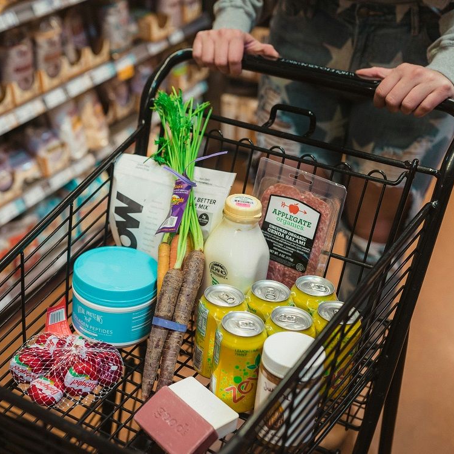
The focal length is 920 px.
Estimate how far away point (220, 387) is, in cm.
110.8
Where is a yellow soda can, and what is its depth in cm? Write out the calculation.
Pixel: (237, 359)
Edges: (233, 410), (242, 311)
Apparent span = sqrt((242 - 233)**2 + (410 - 311)**2) = 99 px
True span ~ 11.8 cm
Depth = focal length * true span / apparent span = 920 * 11.8 / 99 = 109.7 cm
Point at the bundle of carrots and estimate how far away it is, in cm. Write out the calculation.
Pixel: (177, 244)
Edges: (166, 384), (181, 94)
Apparent span = sqrt((181 - 166)**2 + (384 - 94)**2) = 290 px
True span ~ 38.4 cm
Depth = focal length * true span / apparent span = 920 * 38.4 / 290 = 121.8 cm
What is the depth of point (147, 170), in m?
1.273
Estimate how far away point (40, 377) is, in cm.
111.8
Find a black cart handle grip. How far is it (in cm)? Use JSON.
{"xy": [302, 74], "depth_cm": 126.6}
